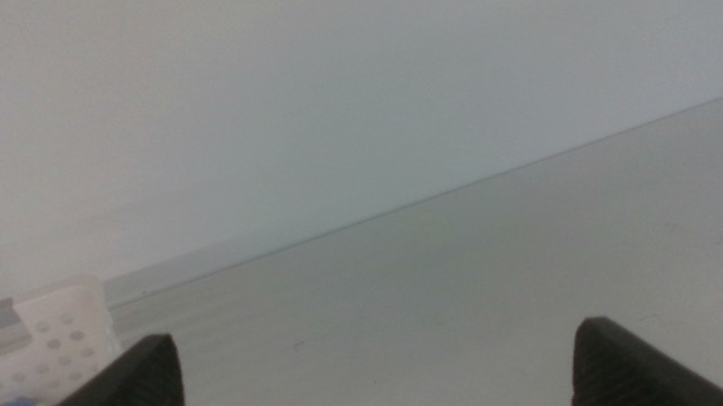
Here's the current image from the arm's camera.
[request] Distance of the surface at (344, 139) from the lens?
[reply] 56.9 cm
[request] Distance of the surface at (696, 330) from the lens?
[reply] 48.4 cm
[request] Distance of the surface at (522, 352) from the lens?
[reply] 49.9 cm
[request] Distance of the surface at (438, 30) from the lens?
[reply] 53.9 cm
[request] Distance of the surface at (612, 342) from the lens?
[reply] 10.3 cm
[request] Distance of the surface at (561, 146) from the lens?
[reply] 66.4 cm
